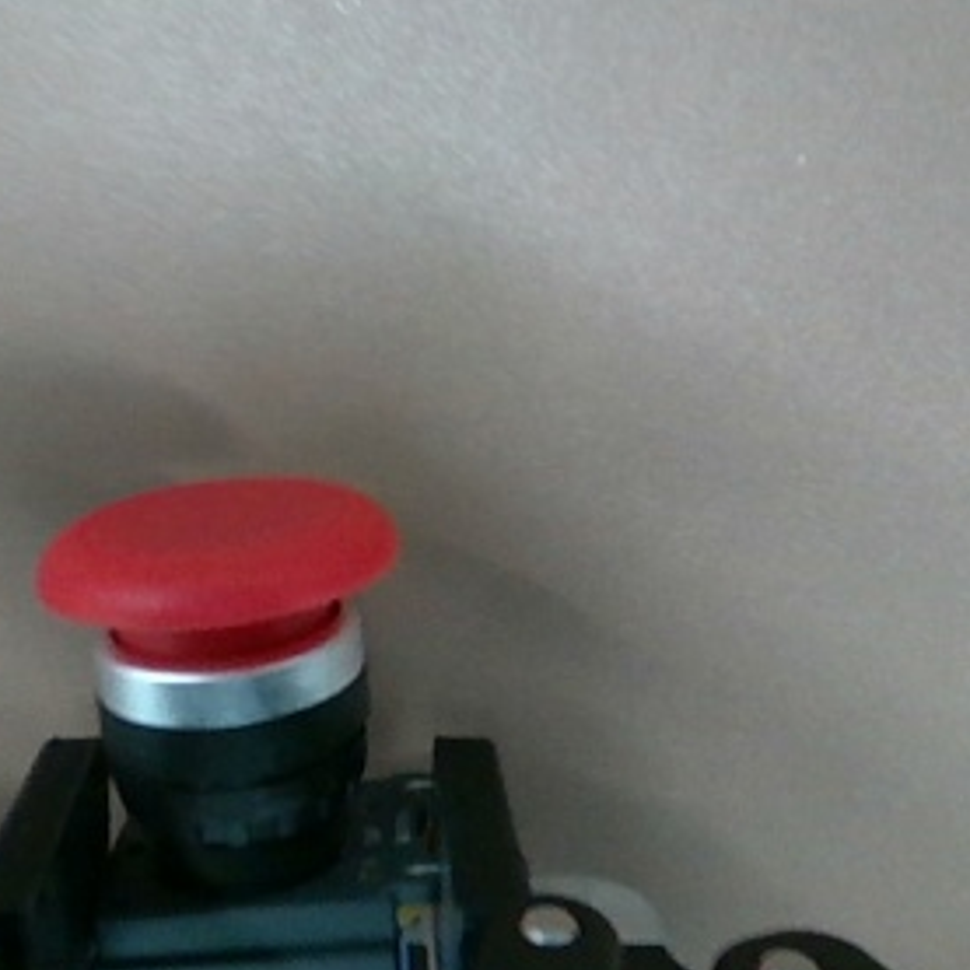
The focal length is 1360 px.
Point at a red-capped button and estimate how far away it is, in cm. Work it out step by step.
Position in the image: (225, 572)
Endpoints: (40, 572), (383, 572)
Size in pixels = 383 - 40 = 343 px
True size ~ 3.8 cm
Depth = focal length * true size / size in pixels = 1360 * 3.8 / 343 = 15.1 cm
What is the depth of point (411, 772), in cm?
18.1
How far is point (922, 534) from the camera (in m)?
0.179
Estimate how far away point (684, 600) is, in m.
0.180
